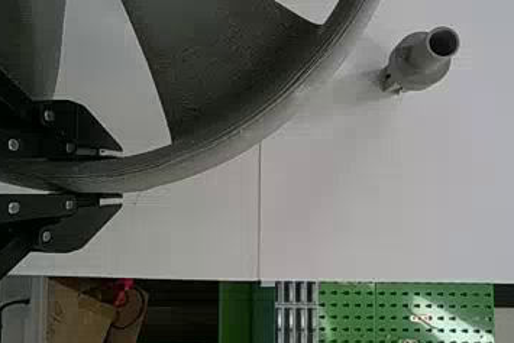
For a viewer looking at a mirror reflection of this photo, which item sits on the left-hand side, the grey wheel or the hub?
the hub

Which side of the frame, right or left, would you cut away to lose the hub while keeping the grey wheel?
right

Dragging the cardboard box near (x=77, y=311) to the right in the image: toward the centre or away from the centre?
toward the centre

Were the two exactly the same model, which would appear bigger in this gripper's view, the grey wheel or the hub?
the grey wheel

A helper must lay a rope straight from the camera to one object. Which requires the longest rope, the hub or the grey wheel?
the hub

